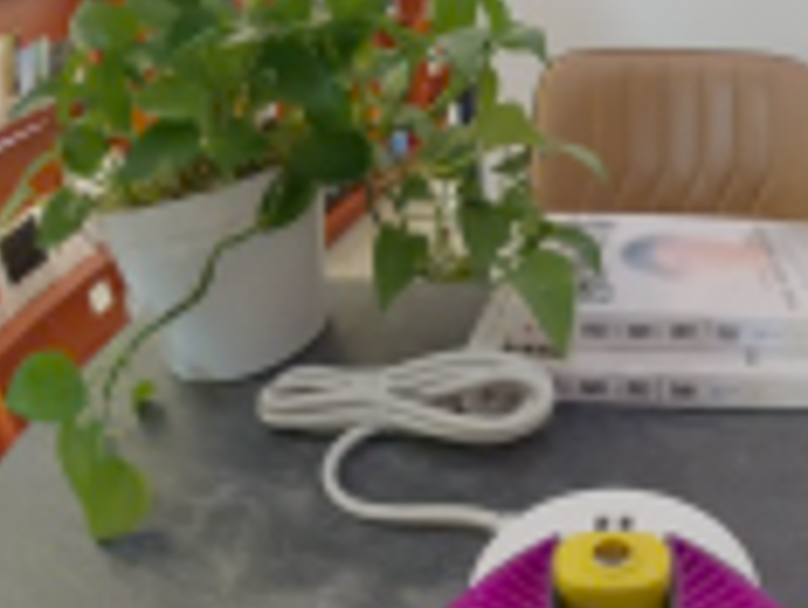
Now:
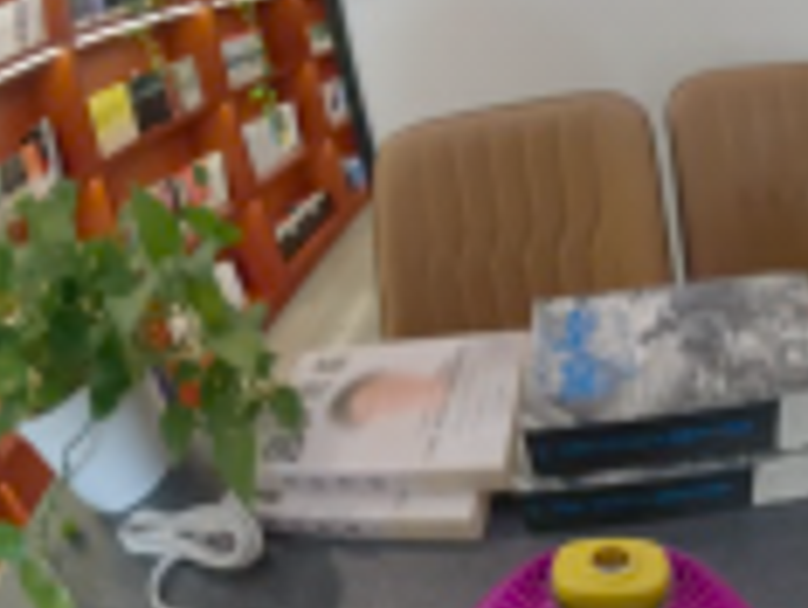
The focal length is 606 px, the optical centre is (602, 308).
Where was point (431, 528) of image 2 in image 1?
[790, 392]
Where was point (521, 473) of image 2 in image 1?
out of view
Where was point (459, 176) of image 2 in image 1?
[634, 107]
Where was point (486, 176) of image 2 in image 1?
[664, 112]
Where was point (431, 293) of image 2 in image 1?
hidden
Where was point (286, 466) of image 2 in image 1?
[595, 308]
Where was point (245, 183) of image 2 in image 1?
hidden
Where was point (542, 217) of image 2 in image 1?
[713, 164]
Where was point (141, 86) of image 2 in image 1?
hidden
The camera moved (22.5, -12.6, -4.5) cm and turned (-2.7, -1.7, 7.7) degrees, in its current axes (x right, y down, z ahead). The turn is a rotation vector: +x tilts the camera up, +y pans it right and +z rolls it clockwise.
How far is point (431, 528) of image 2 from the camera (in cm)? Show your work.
Same point in image 1: (790, 392)
Lens distortion: too large to triangulate
Depth by eye ≈ 36.2 cm
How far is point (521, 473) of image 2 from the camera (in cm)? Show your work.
Same point in image 1: out of view, so can't triangulate
Depth by eye ≈ 35.6 cm
